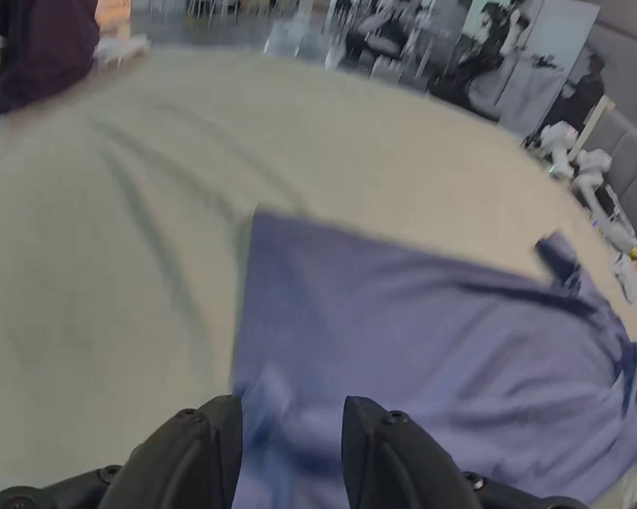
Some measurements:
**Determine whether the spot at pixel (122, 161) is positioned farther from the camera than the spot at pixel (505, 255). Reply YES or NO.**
NO

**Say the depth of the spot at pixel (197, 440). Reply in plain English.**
Somewhere near 0.069 m.

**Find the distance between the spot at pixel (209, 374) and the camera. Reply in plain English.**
Maybe 0.188 m.

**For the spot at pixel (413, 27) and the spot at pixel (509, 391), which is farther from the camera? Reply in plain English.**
the spot at pixel (413, 27)

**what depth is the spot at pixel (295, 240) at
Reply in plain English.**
0.288 m from the camera.

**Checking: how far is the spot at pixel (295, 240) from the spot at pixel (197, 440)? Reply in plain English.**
Best guess: 0.229 m.

